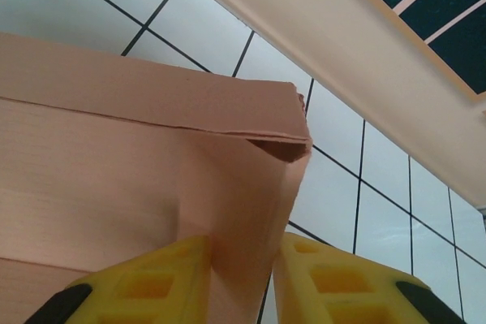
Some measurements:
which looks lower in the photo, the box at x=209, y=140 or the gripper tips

the gripper tips

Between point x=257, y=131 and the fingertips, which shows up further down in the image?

the fingertips

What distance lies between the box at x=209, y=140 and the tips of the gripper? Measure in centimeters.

3.5

